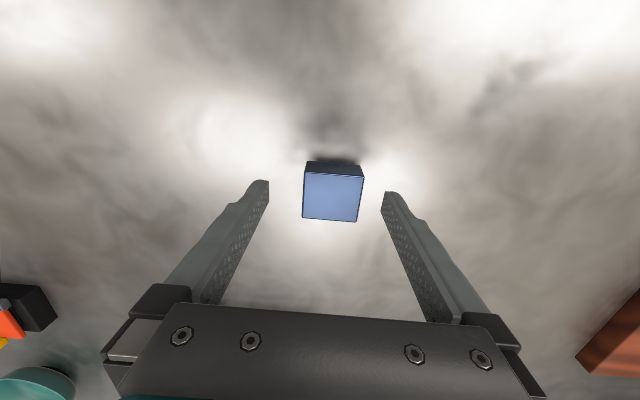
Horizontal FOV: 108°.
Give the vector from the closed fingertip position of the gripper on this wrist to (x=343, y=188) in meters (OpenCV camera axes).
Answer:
(0.015, -0.007, 0.026)

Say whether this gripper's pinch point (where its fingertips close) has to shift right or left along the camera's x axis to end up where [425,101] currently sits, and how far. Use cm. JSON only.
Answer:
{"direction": "right", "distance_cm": 8.1}

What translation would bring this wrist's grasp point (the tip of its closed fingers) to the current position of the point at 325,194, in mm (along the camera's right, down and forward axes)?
(0, -2, 28)

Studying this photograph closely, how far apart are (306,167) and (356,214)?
0.059 m

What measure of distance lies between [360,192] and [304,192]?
47mm

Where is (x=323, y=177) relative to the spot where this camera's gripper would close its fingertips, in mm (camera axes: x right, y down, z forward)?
(-1, -16, 22)

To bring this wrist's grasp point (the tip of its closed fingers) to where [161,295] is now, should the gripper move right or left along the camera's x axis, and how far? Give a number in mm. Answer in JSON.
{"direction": "left", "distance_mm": 51}

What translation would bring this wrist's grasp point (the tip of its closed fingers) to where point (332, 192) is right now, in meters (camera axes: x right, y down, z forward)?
(0.006, -0.004, 0.028)

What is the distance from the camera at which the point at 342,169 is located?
199 mm

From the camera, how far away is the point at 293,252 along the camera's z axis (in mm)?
262

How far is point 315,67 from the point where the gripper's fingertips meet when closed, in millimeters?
101

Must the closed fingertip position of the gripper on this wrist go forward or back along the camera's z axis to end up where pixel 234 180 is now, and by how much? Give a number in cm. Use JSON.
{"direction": "forward", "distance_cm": 5.7}

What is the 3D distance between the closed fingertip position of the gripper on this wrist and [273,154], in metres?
0.075

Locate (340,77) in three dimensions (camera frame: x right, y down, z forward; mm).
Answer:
(16, -96, 184)

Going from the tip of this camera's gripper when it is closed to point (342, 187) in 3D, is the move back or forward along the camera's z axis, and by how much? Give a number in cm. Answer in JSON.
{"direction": "forward", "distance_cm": 2.5}

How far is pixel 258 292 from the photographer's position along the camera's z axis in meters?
0.291

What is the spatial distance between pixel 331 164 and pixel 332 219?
0.049 m

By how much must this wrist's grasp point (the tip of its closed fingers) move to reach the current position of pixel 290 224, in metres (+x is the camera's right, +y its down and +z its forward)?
(-0.035, 0.028, 0.078)

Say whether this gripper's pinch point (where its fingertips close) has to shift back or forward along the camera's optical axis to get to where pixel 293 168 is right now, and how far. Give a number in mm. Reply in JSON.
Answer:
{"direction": "forward", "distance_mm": 51}

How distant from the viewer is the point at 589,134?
0.199 metres
